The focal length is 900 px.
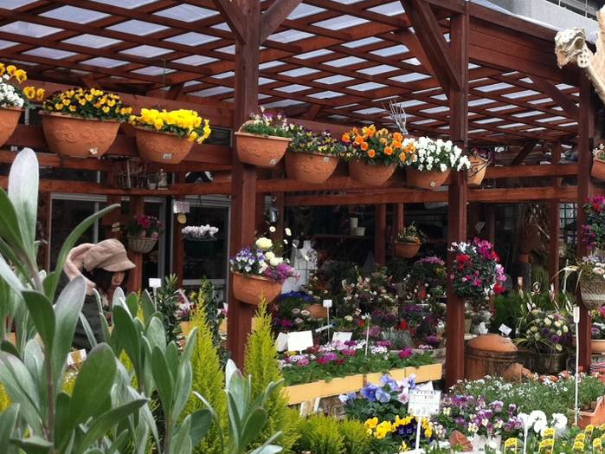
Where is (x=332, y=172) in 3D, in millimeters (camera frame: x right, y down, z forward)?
(210, -371, 6207)

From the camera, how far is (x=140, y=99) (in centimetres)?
777

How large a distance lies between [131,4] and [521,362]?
444 centimetres

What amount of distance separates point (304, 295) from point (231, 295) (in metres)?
4.96

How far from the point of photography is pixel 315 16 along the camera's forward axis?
713 centimetres

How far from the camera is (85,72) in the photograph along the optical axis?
947cm

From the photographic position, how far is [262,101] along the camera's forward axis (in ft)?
36.7

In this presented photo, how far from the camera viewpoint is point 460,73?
22.9ft

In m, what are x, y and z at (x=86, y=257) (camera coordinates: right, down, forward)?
(-1.24, 0.18, 5.40)

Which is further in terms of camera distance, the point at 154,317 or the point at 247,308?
the point at 247,308

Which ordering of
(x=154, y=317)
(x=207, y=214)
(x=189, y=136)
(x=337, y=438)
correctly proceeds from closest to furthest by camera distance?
(x=154, y=317)
(x=337, y=438)
(x=189, y=136)
(x=207, y=214)

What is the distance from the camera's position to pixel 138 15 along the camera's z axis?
22.8ft

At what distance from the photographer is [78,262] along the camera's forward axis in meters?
5.40

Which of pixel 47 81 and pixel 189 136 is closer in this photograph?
pixel 189 136

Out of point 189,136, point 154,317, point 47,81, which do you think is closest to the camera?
point 154,317

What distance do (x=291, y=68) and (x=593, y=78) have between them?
2.88m

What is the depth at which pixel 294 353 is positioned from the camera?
709cm

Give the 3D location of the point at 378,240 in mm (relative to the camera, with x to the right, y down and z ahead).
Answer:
(1166, 205, 13778)

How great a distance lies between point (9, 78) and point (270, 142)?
1498mm

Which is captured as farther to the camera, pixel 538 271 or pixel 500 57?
pixel 538 271

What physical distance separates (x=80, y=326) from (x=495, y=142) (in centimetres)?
1034

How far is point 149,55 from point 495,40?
125 inches

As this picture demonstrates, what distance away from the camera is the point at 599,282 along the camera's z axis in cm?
785
